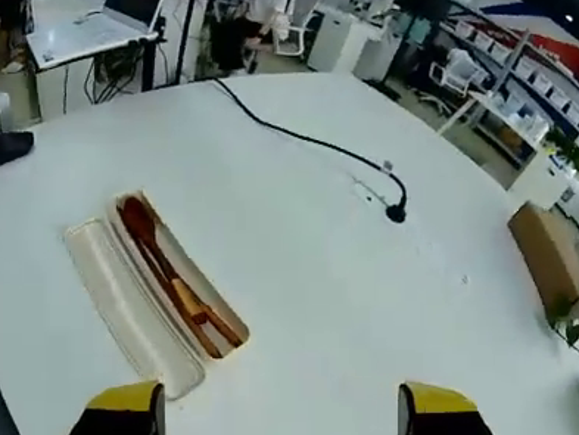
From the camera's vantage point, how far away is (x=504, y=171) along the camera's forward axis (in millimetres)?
3442

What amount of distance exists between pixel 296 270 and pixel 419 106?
4.406 m

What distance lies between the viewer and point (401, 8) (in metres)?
3.597

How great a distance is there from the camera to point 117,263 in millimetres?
313

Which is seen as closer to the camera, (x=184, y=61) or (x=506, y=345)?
(x=506, y=345)

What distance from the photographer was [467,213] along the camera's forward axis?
64.0 cm

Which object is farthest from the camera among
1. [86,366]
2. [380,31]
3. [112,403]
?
[380,31]

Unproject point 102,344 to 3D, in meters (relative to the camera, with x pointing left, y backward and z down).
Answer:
(0.184, -0.247, 0.121)

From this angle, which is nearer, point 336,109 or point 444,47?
point 336,109

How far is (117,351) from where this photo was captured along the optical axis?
247 mm

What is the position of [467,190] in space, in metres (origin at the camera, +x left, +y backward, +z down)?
(-0.470, -0.727, -0.080)

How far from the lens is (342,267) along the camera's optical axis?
40.9 centimetres

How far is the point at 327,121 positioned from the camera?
71.9 cm

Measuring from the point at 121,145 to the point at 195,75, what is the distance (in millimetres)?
2110

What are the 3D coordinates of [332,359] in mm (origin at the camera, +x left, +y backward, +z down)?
(-48, -312, 152)

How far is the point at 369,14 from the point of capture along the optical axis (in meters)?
3.992

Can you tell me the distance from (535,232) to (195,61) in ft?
7.913

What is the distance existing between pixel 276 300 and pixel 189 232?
0.451 ft

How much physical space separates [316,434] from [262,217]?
284mm

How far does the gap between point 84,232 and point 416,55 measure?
17.472ft

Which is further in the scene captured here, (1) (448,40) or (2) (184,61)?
(1) (448,40)

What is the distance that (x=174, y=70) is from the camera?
2025 mm

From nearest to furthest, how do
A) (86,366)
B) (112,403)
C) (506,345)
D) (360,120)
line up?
1. (112,403)
2. (86,366)
3. (506,345)
4. (360,120)
